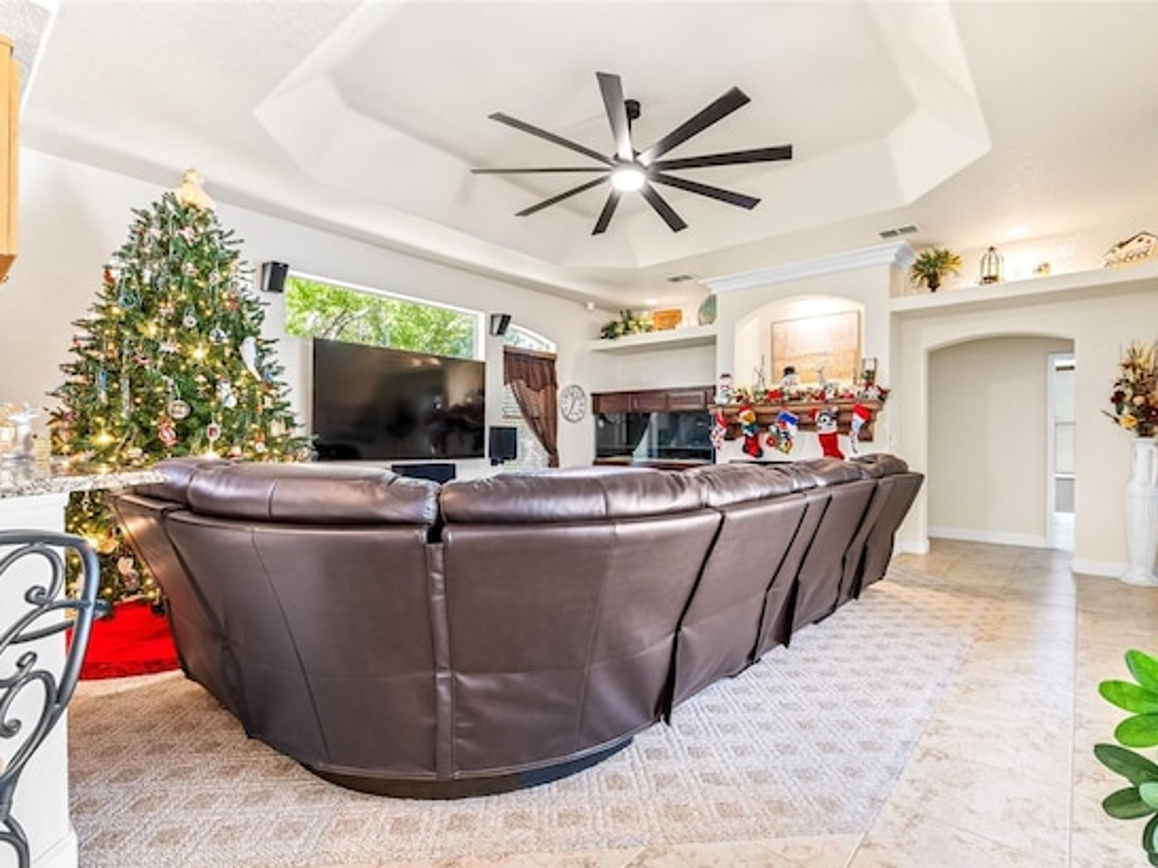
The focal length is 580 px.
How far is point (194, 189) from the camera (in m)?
3.784
